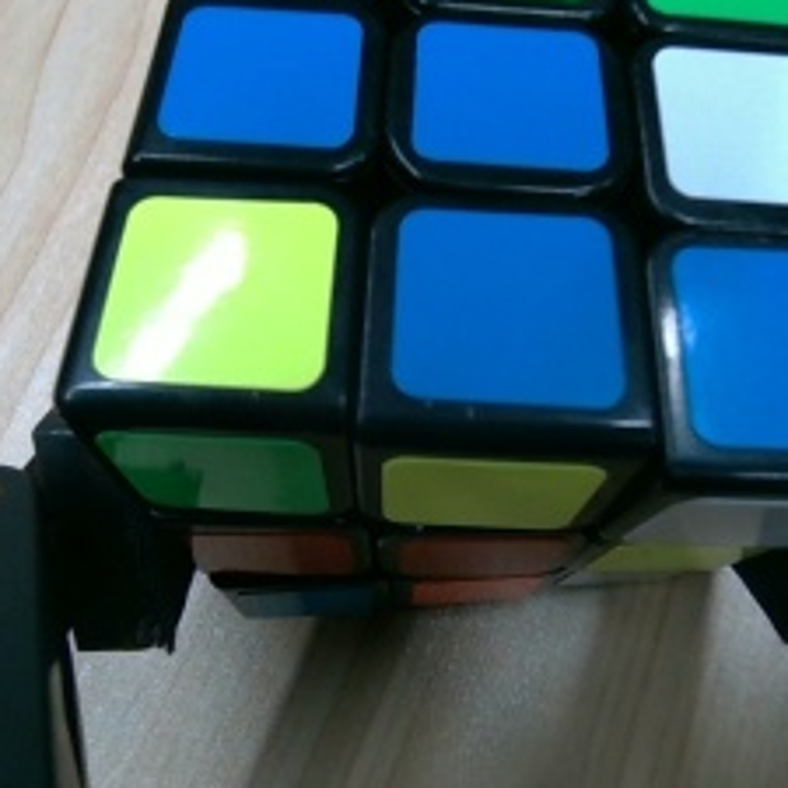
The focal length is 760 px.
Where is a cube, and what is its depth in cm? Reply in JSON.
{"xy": [506, 394], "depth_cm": 4.8}
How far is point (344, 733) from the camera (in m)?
0.093
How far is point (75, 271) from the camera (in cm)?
12.2
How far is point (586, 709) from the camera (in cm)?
9.3
